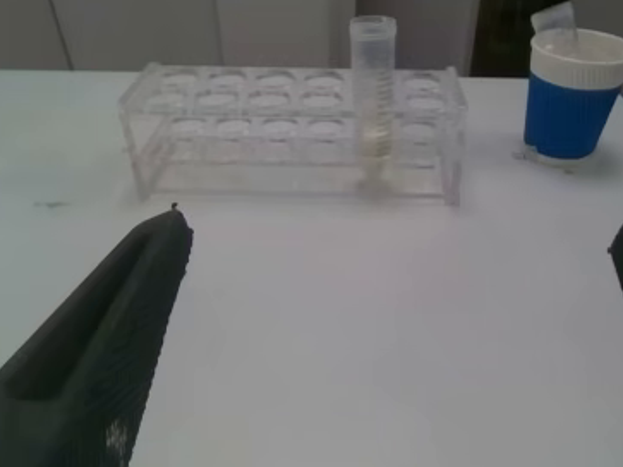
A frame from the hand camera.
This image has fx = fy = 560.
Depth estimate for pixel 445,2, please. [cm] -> 116.9 centimetres.
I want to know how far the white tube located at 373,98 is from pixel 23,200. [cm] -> 27.1 centimetres.
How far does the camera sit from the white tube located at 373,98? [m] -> 0.382 metres.
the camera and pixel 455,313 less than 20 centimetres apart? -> No.
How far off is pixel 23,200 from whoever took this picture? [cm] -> 43.4 centimetres.
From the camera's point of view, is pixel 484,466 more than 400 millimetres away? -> No.
